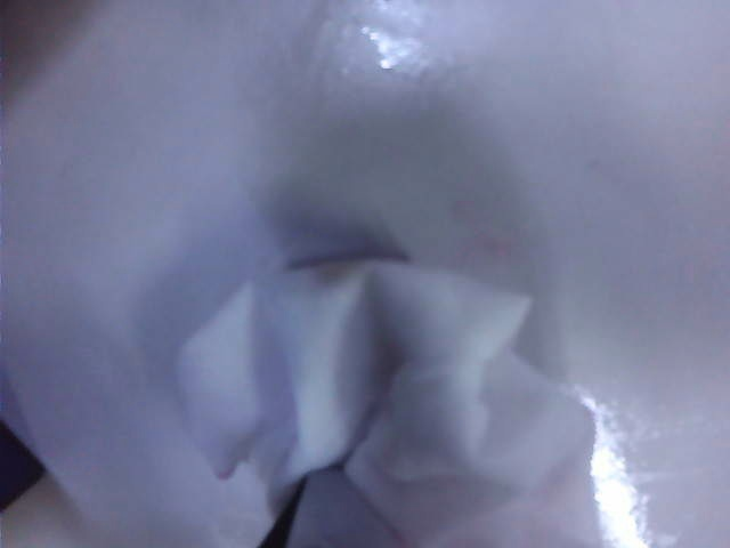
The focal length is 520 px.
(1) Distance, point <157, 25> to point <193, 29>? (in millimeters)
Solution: about 5 mm
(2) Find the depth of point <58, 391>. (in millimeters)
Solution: about 102 mm
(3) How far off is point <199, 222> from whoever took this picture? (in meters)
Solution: about 0.084 m
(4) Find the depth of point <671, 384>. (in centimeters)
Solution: about 8.0 cm
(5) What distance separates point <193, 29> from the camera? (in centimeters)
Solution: about 7.3 cm
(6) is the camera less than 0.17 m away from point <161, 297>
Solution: yes
